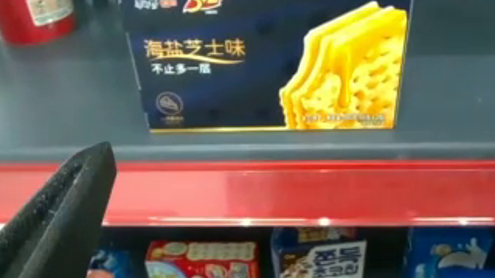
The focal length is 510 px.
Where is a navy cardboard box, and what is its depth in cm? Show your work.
Position in the image: (264, 38)
Opposite edges: (128, 40), (406, 36)
Apparent size = √((406 - 128)² + (40 - 36)²) = 278 px
True size ≈ 16.1 cm
Depth = focal length × true size / apparent size = 510 × 16.1 / 278 = 29.5 cm
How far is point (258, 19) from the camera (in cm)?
28.6
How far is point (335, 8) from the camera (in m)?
0.280
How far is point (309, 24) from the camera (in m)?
0.287
